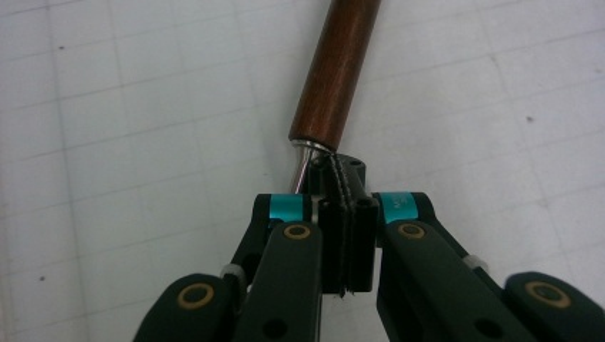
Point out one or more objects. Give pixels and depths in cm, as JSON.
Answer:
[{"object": "dark wooden handle", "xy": [340, 70], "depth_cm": 10.3}]

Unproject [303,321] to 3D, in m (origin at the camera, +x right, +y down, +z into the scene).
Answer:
(0.000, 0.022, 0.045)

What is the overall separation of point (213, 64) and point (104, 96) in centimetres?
4.2

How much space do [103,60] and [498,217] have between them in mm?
157

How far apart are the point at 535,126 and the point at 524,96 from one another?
0.012 metres

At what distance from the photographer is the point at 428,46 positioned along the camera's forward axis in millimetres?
120

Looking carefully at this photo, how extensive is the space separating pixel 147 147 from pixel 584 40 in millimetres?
172

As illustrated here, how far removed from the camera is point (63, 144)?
0.112m

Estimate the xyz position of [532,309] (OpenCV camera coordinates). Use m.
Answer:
(0.037, 0.022, 0.049)

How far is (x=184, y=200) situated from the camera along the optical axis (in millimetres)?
109

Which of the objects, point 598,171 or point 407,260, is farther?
point 598,171

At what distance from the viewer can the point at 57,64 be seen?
116 mm

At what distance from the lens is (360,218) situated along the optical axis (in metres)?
0.072

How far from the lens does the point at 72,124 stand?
0.370 feet

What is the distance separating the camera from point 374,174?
0.112m

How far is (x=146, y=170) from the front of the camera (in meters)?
0.111
